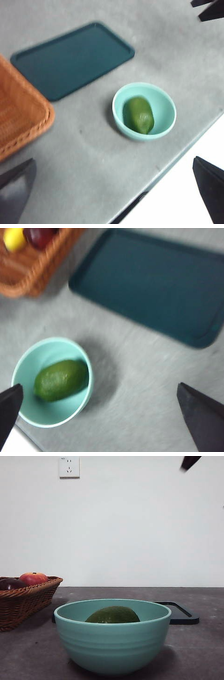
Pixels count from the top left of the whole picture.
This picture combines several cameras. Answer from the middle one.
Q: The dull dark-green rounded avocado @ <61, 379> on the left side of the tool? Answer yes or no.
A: yes
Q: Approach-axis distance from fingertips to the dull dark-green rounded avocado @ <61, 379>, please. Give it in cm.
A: 14.4 cm
